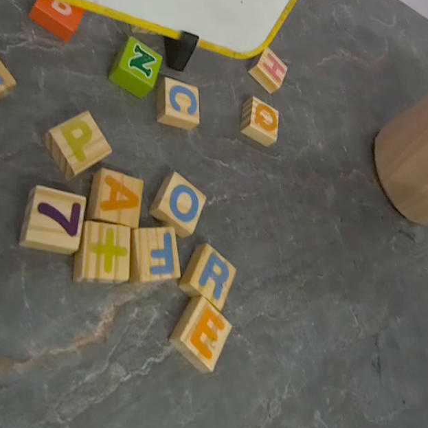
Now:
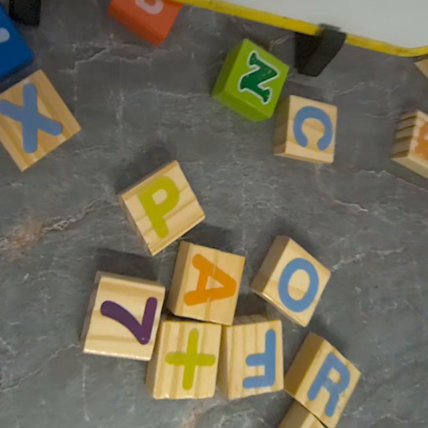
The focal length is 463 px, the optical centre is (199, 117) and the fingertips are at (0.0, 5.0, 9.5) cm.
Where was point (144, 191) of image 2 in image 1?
[66, 128]
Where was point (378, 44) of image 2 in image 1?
[220, 48]
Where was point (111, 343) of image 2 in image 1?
[47, 234]
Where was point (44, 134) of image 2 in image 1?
out of view
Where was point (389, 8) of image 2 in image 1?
[223, 20]
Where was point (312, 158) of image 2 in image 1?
[184, 120]
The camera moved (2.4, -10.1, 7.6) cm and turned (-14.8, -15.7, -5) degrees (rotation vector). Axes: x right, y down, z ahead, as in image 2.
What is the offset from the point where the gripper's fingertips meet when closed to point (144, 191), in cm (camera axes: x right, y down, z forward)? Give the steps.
Same point in image 1: (66, 128)
Lens distortion: small
Corrected for the turn = (66, 128) rotated by (14.8, 15.7, 5) degrees = (200, 2)
Parallax in y = 2 − 191 = -189 px
Pixels from centre = 2 − 117 = -115 px
Depth = (focal length × move down − pixels from centre × move ahead) / parallax = (463 × (-10.1) − (-115) × 7.6) / (-189) = (-4676.3 − (-874)) / (-189) = -3802.3 / (-189) = 20.1 cm
Right of the camera ≈ -2.4 cm
Down from the camera ≈ 3.0 cm
From the fingertips = (right, down, depth) − fingertips = (-2.4, 3.0, 20.1) − (0.0, 5.0, 9.5) = (-2.4, -2.0, 10.6) cm
Between the fingers? no
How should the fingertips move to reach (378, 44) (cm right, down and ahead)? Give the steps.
Same point in image 1: (220, 48)
Lens distortion: small
Corrected for the turn = (220, 48) rotated by (14.8, 15.7, 5) degrees = (372, -82)
Parallax in y = -82 − 44 = -126 px
Pixels from centre = -82 − 117 = -199 px
Depth = (focal length × move down − pixels from centre × move ahead) / parallax = (463 × (-10.1) − (-199) × 7.6) / (-126) = (-4676.3 − (-1512.4)) / (-126) = -3163.9 / (-126) = 25.1 cm
Right of the camera ≈ 9.8 cm
Down from the camera ≈ -3.7 cm
From the fingertips = (right, down, depth) − fingertips = (9.8, -3.7, 25.1) − (0.0, 5.0, 9.5) = (9.8, -8.7, 15.6) cm
Between the fingers? no
